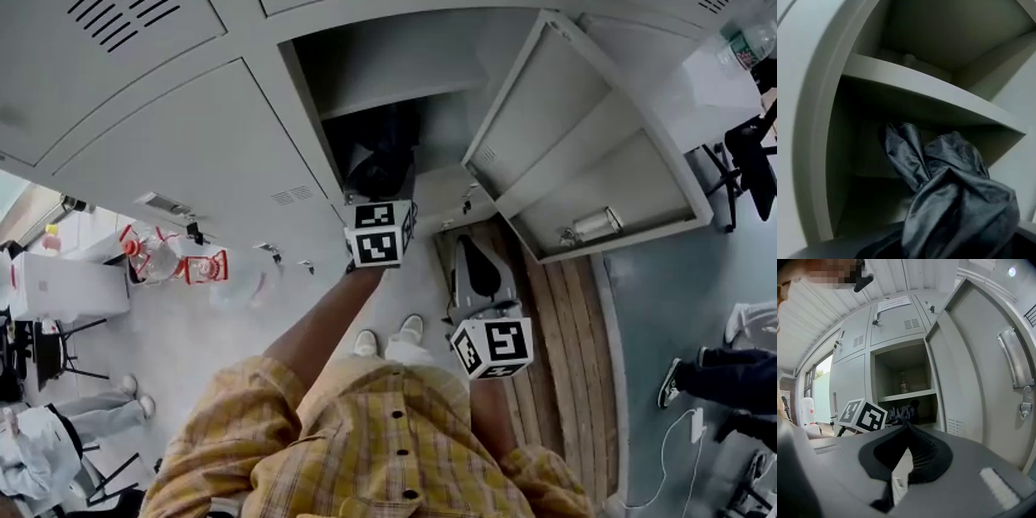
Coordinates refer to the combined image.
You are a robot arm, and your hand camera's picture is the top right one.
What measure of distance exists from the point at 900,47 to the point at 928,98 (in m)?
0.38

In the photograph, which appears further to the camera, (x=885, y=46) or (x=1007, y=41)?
(x=885, y=46)

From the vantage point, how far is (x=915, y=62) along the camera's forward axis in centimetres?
45.7

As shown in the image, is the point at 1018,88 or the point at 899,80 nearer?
the point at 899,80

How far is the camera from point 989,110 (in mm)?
145

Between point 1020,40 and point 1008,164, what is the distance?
0.28 metres

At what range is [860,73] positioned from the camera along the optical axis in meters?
0.11

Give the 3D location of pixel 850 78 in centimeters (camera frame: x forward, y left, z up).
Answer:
(11.7, 5.1, 4.5)

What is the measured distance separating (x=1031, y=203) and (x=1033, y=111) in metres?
0.16

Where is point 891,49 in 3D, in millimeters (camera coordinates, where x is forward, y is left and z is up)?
(449, 68, 280)

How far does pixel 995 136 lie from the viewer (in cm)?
22.3

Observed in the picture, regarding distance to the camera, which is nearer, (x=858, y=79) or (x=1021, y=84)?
(x=858, y=79)

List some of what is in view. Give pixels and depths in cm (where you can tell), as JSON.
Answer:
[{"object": "umbrella", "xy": [957, 209]}, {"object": "locker", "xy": [935, 19]}, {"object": "shelf", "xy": [935, 98], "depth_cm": 13.3}]

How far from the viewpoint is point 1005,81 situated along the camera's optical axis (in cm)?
22.3

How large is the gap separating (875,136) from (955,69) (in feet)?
1.22

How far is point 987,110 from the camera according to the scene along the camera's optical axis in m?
0.14

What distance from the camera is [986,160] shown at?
0.23 meters

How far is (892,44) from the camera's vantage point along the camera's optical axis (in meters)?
0.42
